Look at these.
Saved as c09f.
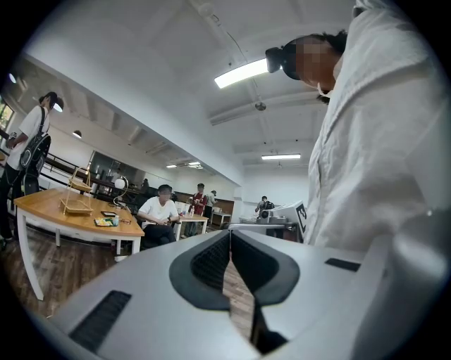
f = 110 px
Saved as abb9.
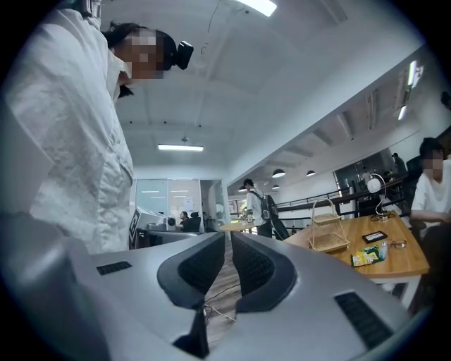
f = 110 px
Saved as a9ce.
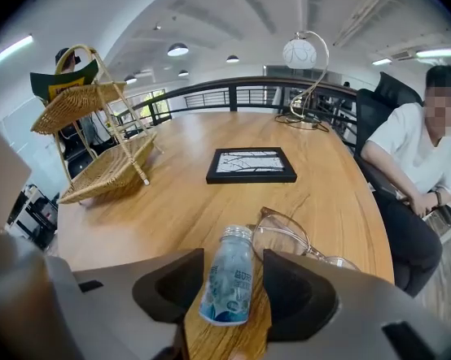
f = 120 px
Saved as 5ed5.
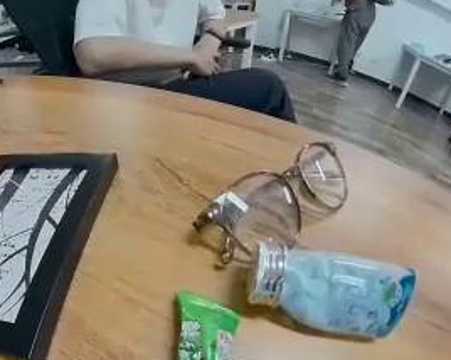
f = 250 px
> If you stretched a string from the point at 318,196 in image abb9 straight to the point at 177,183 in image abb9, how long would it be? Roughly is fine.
24 feet
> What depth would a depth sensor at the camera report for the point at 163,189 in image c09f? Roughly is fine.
5 feet
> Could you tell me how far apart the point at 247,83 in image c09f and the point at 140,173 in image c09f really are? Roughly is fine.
22 feet
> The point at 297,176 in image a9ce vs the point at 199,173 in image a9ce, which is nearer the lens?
the point at 297,176 in image a9ce
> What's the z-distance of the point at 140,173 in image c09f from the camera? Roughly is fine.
17 feet
